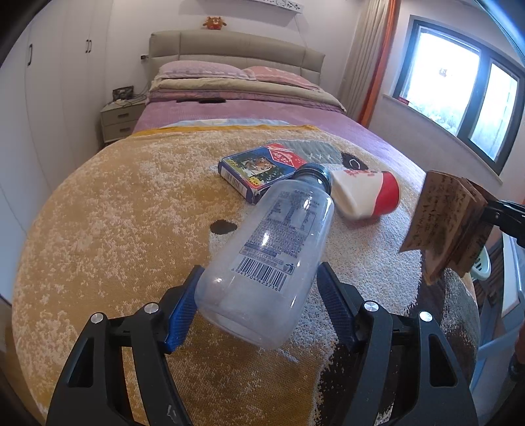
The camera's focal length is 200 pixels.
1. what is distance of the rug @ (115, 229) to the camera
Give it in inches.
5.3 in
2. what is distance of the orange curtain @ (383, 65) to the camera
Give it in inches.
60.1 in
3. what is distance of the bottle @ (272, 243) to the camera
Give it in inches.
4.1 in
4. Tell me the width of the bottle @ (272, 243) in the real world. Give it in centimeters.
5.0 cm
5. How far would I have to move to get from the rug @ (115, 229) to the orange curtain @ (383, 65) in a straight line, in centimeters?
272.0 cm
